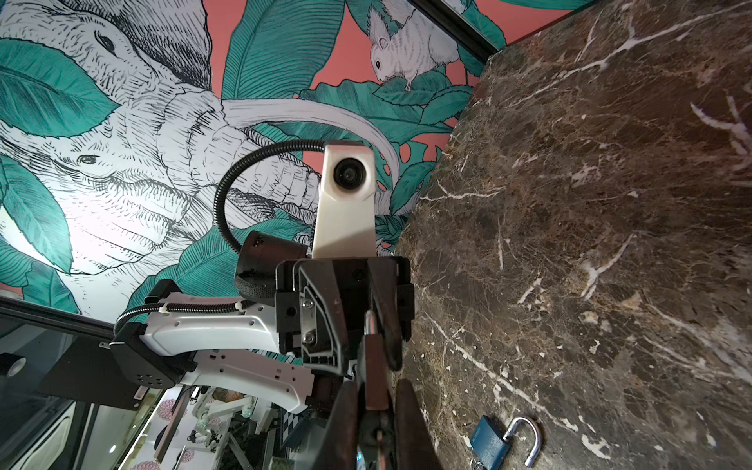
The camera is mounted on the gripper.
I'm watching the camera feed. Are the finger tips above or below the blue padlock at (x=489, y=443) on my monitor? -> In the image, the finger tips are above the blue padlock at (x=489, y=443).
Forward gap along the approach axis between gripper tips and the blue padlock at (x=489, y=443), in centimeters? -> To be level with the blue padlock at (x=489, y=443), the gripper must still advance 10.0 cm.
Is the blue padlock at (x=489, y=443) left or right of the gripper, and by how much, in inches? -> The lateral move that lines the hand up with the blue padlock at (x=489, y=443) is 5.1 in right.
